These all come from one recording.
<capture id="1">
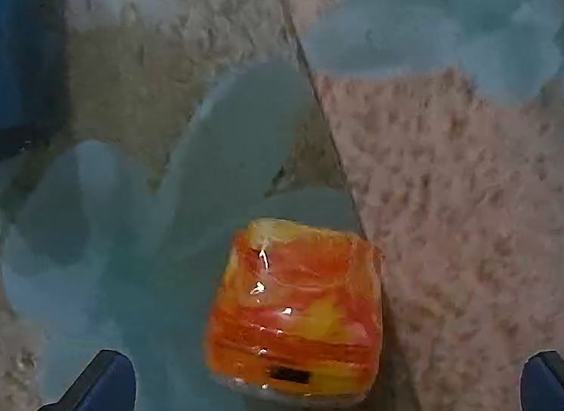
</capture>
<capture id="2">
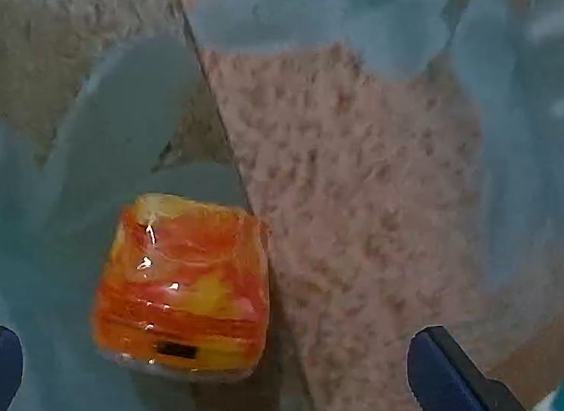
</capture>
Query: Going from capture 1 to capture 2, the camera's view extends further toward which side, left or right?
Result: Right.
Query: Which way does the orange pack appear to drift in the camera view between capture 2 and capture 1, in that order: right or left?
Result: Right.
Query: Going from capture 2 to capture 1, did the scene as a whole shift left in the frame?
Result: No.
